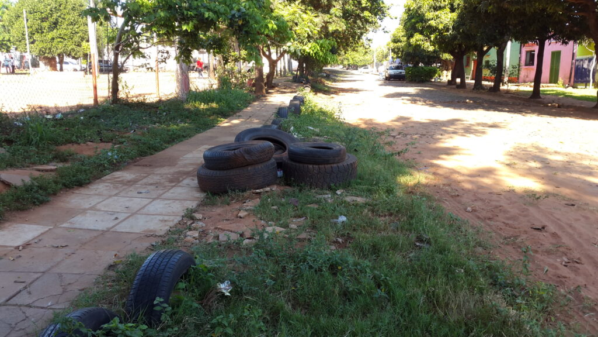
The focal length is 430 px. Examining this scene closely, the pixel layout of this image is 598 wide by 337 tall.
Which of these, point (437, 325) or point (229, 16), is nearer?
point (437, 325)

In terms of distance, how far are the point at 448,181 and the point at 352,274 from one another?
3.47 metres

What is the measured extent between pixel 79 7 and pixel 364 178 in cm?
4046

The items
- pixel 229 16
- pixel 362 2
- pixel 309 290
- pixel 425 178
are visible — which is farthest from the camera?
pixel 362 2

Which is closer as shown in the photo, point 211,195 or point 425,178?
point 211,195

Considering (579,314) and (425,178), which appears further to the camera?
(425,178)

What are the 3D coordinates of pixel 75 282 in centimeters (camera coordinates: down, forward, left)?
(83, 313, 162)

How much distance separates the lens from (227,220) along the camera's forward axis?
4.44 meters

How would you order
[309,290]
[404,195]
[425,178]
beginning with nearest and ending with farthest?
[309,290] < [404,195] < [425,178]

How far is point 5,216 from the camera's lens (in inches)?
174

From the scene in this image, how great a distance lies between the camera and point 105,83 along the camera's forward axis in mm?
21016

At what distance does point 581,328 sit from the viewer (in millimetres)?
2781

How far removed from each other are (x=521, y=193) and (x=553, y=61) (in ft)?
98.4

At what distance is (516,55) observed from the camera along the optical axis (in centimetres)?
3494

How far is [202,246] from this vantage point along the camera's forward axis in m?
3.66

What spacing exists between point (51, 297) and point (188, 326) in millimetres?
1102

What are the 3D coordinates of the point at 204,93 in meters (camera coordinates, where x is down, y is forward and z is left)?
(-2.47, 14.32, 3.13)

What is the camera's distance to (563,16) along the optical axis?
14.7 m

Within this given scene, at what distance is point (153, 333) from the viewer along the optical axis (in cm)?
237

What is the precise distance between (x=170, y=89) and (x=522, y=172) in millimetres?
18437

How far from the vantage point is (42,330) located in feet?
7.97

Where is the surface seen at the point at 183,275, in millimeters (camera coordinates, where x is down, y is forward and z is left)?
(716, 2900, 779)

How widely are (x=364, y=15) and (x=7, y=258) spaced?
21997mm
